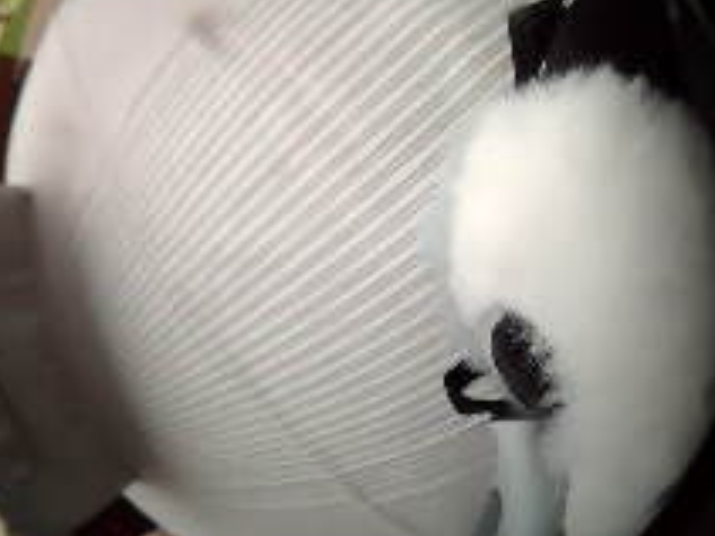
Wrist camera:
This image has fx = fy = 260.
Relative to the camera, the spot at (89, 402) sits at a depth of 14 centimetres.
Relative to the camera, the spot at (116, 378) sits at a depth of 13 centimetres.
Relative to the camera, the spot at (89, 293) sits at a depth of 11 centimetres.
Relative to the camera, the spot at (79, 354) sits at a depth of 13 centimetres.
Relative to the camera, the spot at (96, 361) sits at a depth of 13 centimetres.
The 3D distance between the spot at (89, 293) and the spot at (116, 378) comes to 7 centimetres.
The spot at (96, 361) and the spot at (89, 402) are 6 centimetres apart.
